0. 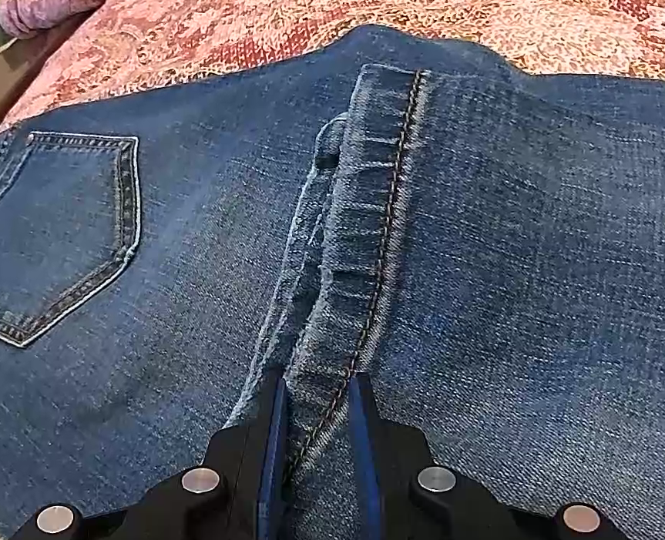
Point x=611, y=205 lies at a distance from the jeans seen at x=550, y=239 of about 0.023 m.
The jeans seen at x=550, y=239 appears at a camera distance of 0.117 m.
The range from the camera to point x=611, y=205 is 0.117 m.
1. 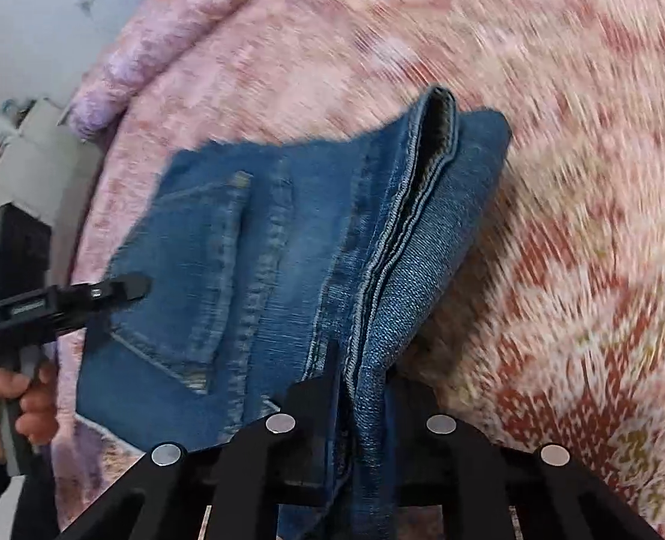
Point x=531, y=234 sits 0.146 m from the camera.
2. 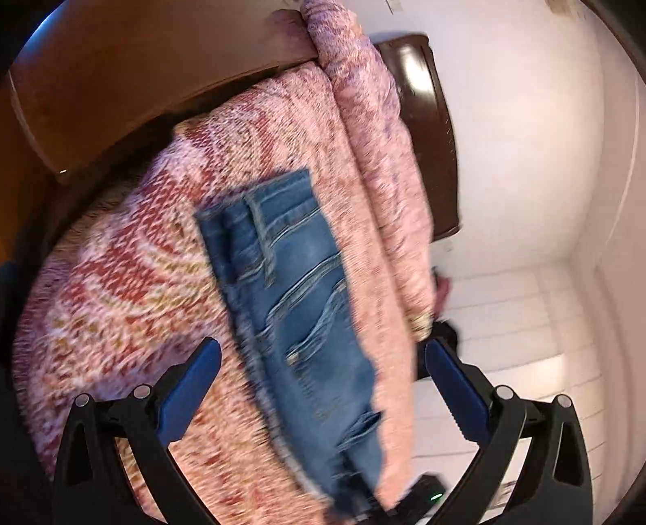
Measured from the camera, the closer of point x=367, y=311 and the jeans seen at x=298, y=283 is the jeans seen at x=298, y=283.
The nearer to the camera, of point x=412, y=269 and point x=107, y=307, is point x=107, y=307.
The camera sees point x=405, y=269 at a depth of 0.984 m.
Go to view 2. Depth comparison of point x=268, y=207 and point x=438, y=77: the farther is point x=438, y=77.
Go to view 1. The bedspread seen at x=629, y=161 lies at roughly 0.127 m from the camera.
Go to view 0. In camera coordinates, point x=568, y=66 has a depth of 0.195 m.
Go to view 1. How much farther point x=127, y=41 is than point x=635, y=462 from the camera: 0.659 m.
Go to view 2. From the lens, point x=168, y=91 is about 0.103 m away.
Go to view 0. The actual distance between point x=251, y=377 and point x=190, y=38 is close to 0.347 m.
